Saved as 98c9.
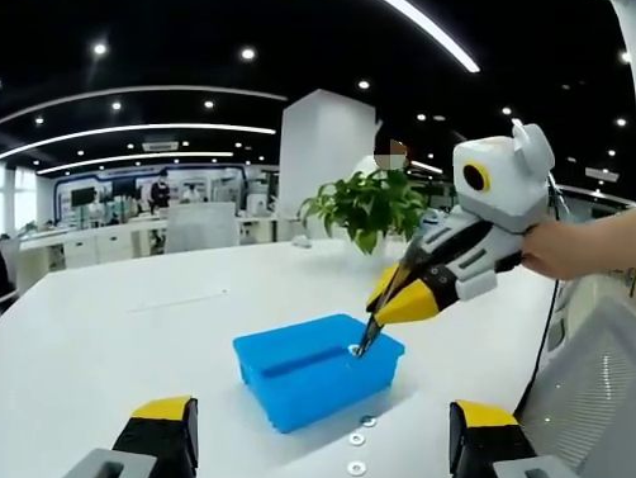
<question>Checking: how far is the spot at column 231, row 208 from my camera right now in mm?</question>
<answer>Approximately 1658 millimetres.</answer>
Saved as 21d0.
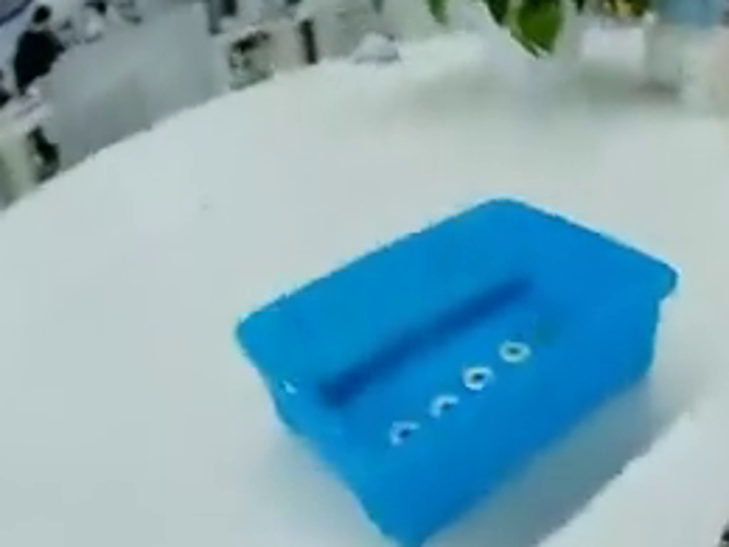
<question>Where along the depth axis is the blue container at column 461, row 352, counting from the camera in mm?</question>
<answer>The camera is 295 millimetres from the blue container at column 461, row 352.</answer>
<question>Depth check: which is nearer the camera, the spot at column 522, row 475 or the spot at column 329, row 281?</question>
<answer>The spot at column 522, row 475, I think.</answer>
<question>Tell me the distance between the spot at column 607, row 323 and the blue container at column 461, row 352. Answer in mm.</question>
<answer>They're about 90 millimetres apart.</answer>
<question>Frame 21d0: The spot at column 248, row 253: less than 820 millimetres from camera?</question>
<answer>Yes.</answer>
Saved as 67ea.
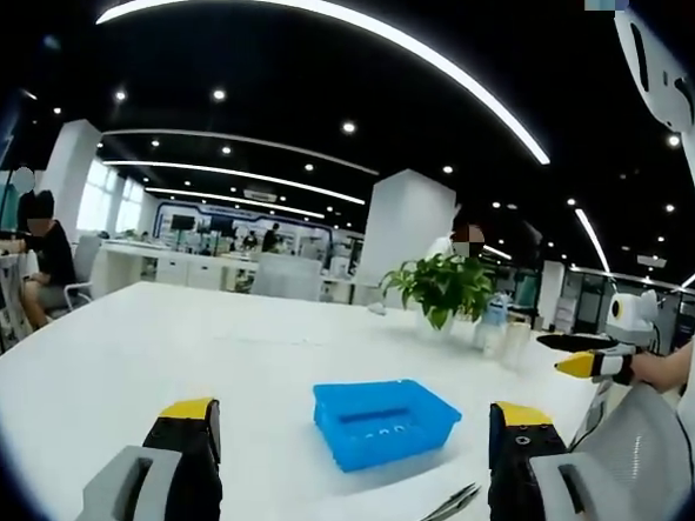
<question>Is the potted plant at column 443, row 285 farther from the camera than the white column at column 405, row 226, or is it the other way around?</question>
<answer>Looks like the white column.</answer>
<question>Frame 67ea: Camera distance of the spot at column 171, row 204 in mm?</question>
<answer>About 4487 millimetres from the camera.</answer>
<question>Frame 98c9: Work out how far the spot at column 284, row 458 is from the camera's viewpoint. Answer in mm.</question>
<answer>The spot at column 284, row 458 sits about 172 millimetres away.</answer>
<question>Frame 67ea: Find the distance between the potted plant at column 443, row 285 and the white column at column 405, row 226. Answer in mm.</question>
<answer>My estimate is 2566 millimetres.</answer>
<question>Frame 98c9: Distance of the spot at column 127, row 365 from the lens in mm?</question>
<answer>I'd say 270 millimetres.</answer>
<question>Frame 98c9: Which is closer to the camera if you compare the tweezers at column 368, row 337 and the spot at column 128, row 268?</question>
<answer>The tweezers at column 368, row 337 is in front.</answer>
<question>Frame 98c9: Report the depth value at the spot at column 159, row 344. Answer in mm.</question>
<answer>Somewhere near 338 millimetres.</answer>
